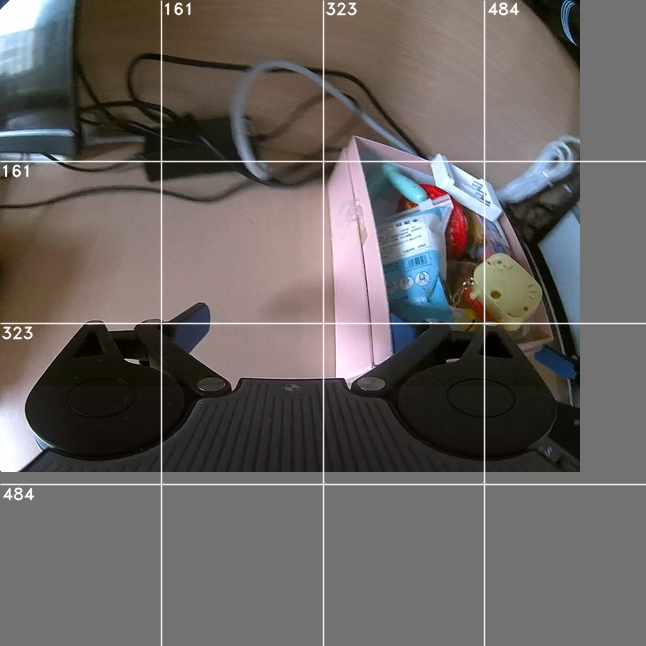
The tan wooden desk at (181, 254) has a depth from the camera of 196mm.
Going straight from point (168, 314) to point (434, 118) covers 320mm.
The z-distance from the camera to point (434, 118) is 255mm.
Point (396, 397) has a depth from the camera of 56mm.
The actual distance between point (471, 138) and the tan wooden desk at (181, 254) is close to 344mm.
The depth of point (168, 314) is 167mm.
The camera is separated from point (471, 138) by 267mm.
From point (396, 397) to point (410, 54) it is 282mm.
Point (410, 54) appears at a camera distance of 202mm.
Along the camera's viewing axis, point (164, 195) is 226mm out.
